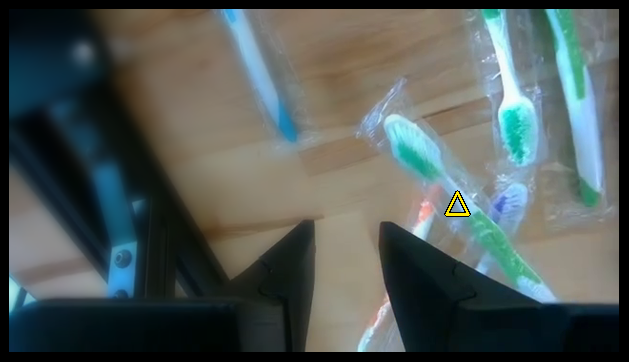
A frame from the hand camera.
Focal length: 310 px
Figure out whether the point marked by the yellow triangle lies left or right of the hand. Right
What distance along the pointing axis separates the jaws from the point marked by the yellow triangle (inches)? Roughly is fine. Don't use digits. Two inches
